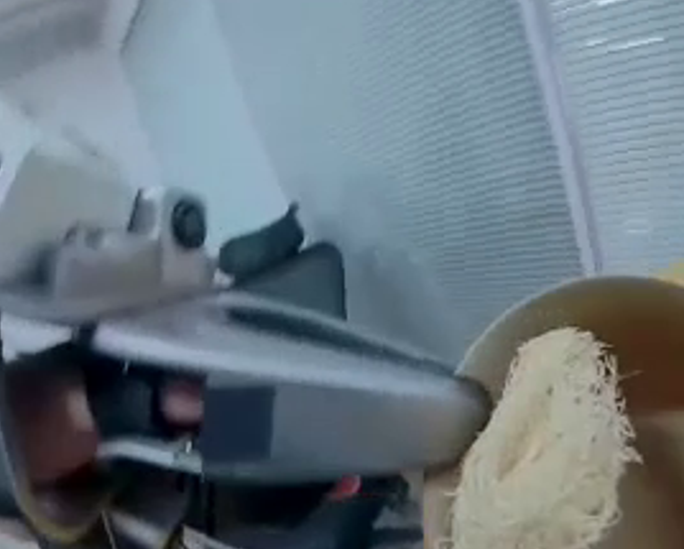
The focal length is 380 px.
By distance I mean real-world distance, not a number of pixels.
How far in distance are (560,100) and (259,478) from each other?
89.8 centimetres

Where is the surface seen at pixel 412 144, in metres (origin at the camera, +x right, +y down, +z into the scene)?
(0.179, -0.370, 1.100)

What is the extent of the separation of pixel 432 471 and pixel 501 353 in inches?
1.62

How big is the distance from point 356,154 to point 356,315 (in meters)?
0.666

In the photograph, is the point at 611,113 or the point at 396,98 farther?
the point at 396,98

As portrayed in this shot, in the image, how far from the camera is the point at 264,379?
0.298 feet

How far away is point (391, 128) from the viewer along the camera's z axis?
1.132 metres

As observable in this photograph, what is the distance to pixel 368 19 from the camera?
1.043 m

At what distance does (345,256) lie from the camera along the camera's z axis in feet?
5.010

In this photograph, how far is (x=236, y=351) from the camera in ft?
0.313

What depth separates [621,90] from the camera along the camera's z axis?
24.56 inches

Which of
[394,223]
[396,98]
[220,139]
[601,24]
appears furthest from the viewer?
[220,139]

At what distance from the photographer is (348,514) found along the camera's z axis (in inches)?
32.07

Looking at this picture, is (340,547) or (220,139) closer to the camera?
(340,547)

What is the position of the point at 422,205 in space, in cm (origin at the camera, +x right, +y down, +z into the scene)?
(22.8, -20.9, 116.0)

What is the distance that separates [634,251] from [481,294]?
500 millimetres

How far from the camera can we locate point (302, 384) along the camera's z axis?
91mm

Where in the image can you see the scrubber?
(537, 455)
